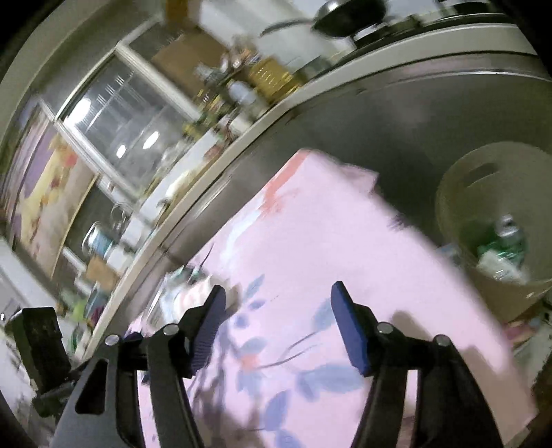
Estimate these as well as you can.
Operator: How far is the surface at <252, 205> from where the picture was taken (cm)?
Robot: 50.1 centimeters
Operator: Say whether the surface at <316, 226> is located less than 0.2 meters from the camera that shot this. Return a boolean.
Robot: False
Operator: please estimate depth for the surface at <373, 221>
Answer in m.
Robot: 0.202 meters
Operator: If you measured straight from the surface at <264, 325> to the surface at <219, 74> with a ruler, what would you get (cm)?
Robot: 123.6 centimeters
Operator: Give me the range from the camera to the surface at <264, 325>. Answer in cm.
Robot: 22.9 centimeters
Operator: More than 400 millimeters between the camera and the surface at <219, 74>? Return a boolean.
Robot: True
